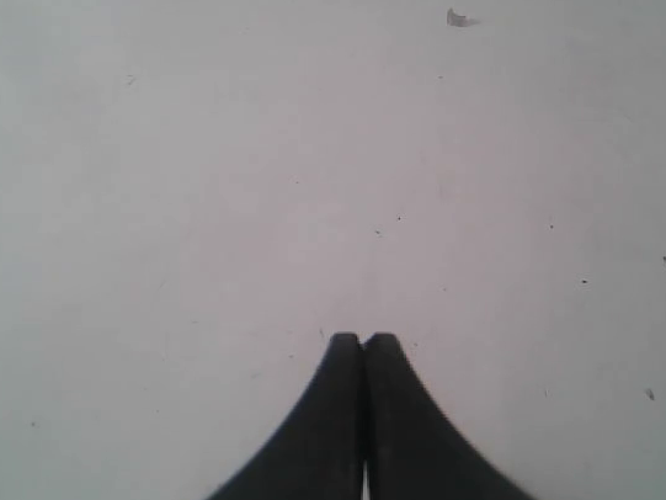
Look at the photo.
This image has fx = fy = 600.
**How much distance separates the camera from point column 550, row 255, in inches?**
Approximately 11.8 in

**How much distance separates the camera from point column 143, row 294, in inches?**
Approximately 12.4 in

**How much distance separates the camera from point column 651, row 53, in inches?**
Approximately 16.0 in

**How much distance separates the camera from point column 506, row 187, in inches?**
Approximately 13.2 in

**How much distance separates the camera from point column 240, row 270, in inches?**
Approximately 12.5 in

**How much distance separates the camera from point column 475, row 276, in inches?**
Approximately 11.7 in

**Point column 52, row 296: more than 30 in from the lens or not?**
No

**What's the as-the-crow-flies distance from point column 143, row 294 to point column 52, row 296, in inches?**
Approximately 1.9 in

